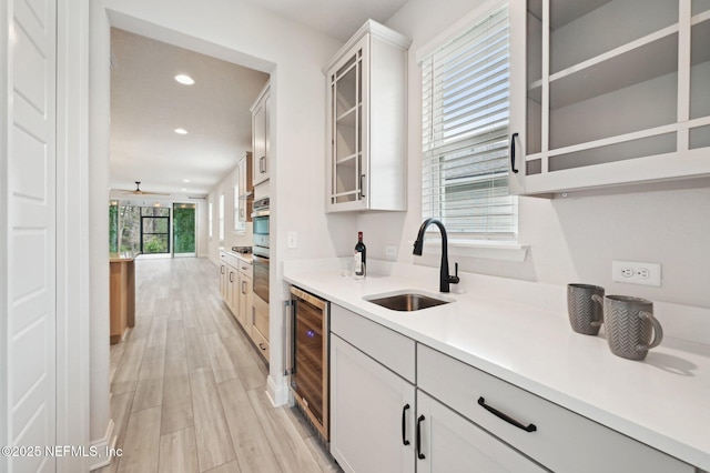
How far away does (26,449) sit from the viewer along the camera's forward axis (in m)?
1.01

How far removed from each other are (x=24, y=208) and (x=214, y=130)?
3718 millimetres

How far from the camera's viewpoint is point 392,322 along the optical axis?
106 cm

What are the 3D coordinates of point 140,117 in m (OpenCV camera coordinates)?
(-2.86, -1.59, 3.84)

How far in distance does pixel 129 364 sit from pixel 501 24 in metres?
3.76

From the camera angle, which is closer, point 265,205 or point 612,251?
point 612,251

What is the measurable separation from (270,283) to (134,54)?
90.8 inches

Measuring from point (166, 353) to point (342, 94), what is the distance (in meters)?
2.96

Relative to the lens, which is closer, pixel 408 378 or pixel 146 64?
pixel 408 378

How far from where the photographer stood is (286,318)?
2031 millimetres

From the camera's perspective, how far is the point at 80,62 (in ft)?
4.56

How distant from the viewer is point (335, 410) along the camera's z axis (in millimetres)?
1447

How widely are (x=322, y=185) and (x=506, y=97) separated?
4.41 ft

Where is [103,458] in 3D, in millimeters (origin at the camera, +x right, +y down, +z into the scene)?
(-1336, 1176, 1529)

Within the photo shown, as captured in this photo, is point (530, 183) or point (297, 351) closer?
point (530, 183)

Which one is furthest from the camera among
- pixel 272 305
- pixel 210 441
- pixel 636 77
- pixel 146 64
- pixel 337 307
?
pixel 146 64

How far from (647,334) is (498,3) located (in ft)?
4.83

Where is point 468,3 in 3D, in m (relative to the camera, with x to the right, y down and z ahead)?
(0.62, -1.27, 1.57)

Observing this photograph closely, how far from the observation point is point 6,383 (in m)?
0.87

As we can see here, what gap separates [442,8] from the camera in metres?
1.72

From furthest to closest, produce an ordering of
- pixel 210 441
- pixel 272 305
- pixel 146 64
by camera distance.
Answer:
1. pixel 146 64
2. pixel 272 305
3. pixel 210 441

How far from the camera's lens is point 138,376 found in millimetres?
2430

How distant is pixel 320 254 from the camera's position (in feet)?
7.35
